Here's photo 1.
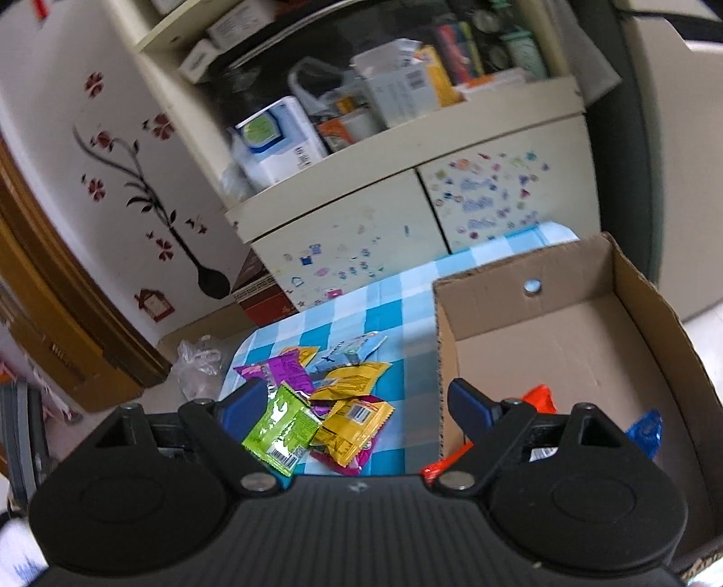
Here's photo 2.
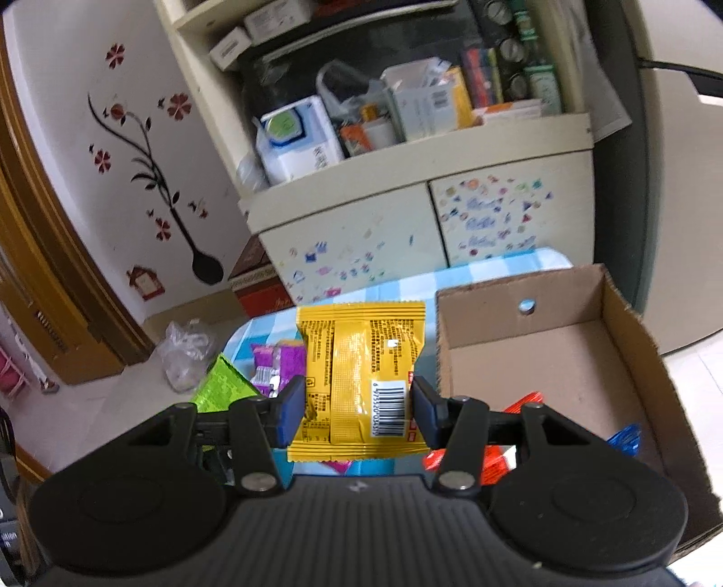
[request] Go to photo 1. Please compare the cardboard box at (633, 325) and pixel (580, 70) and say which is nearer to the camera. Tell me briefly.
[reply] The cardboard box at (633, 325) is closer.
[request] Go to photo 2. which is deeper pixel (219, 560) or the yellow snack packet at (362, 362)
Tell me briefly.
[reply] Farther: the yellow snack packet at (362, 362)
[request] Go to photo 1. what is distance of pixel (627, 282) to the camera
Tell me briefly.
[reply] Looks like 23.9 cm.
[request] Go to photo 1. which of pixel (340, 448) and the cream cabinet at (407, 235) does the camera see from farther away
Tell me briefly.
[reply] I think the cream cabinet at (407, 235).
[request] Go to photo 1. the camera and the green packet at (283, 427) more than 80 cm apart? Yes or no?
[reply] No.
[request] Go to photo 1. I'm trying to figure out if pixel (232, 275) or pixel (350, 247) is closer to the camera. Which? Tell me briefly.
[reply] Pretty sure it's pixel (350, 247).
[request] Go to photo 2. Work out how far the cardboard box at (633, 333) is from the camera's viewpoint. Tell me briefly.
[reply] Roughly 23.4 cm.
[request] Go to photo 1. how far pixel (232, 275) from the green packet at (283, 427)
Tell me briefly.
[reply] The distance is about 87.8 cm.
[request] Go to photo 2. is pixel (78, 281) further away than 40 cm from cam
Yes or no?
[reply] Yes.
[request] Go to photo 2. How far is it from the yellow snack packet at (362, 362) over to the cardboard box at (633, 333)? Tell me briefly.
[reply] Best guess: 27.0 cm.
